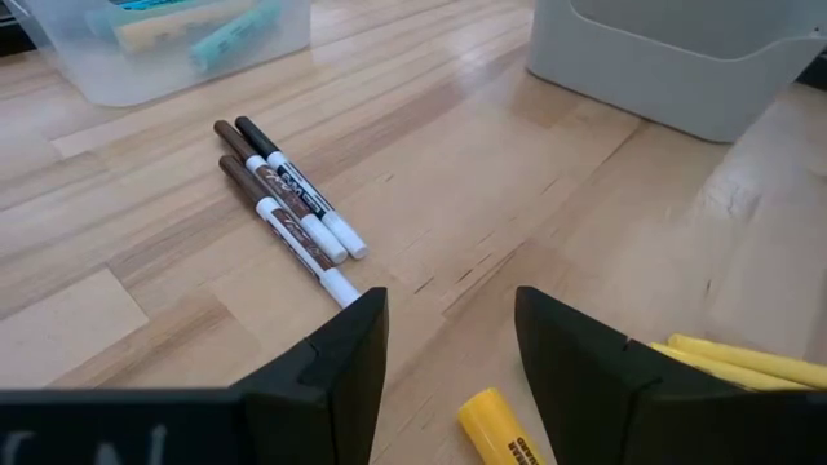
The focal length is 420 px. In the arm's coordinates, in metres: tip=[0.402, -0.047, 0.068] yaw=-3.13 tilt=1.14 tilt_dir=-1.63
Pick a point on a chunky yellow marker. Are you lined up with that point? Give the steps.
Chunky yellow marker: pixel (803, 372)
Where the gripper would land, going straight down: (416, 422)
Error right in the picture ≈ 0.166 m
Error up in the picture ≈ 0.021 m
Picture right, in the arm's axes = (cos(yaw), sin(yaw)) = (cos(-3.13), sin(-3.13)) = (-1.000, -0.012)
Picture up, in the arm's axes = (-sin(yaw), cos(yaw)) = (0.012, -1.000)
Move = error right × picture right + error up × picture up = 0.166 × (-1.000, -0.012) + 0.021 × (0.012, -1.000) = (-0.166, -0.023) m
Target = tip + move = (0.402, -0.047) + (-0.166, -0.023) = (0.236, -0.070) m
Length of the move = √((-0.166)² + (-0.023)²) = 0.168 m
Lined up (within 0.02 m)? 0.168 ≥ 0.02, so no
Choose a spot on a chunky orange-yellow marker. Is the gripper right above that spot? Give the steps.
Chunky orange-yellow marker: pixel (492, 430)
Where the gripper would land, going straight down: (416, 422)
Error right in the picture ≈ 0.025 m
Error up in the picture ≈ -0.008 m
Picture right, in the arm's axes = (cos(yaw), sin(yaw)) = (cos(-3.13), sin(-3.13)) = (-1.000, -0.012)
Picture up, in the arm's axes = (-sin(yaw), cos(yaw)) = (0.012, -1.000)
Move = error right × picture right + error up × picture up = 0.025 × (-1.000, -0.012) + (-0.008) × (0.012, -1.000) = (-0.025, 0.008) m
Target = tip + move = (0.402, -0.047) + (-0.025, 0.008) = (0.377, -0.039) m
Length of the move = √((-0.025)² + 0.008²) = 0.026 m
Lined up (within 0.02 m)? 0.026 ≥ 0.02, so no
